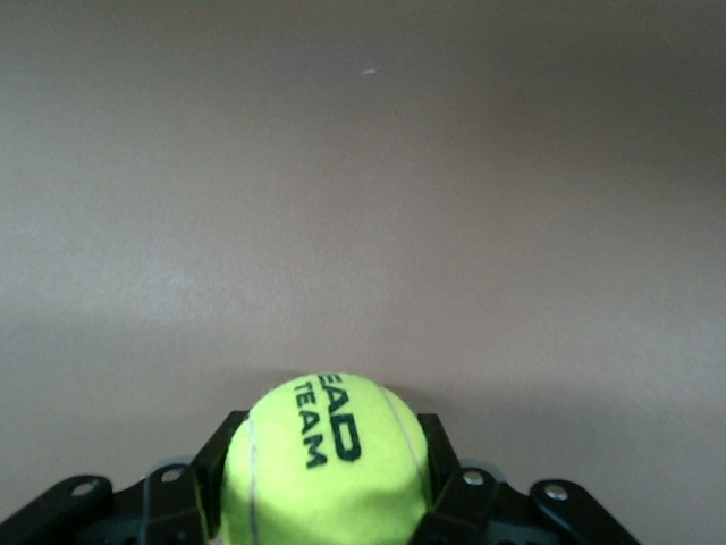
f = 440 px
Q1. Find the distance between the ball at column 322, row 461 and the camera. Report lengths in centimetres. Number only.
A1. 11.2

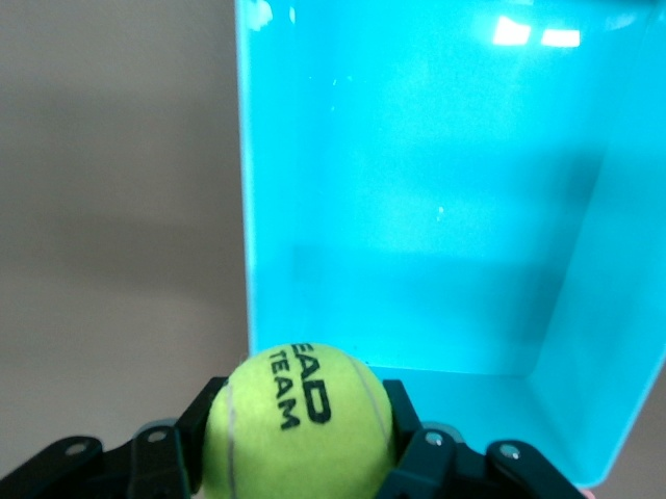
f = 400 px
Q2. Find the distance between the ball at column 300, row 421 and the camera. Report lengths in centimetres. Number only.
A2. 11.4

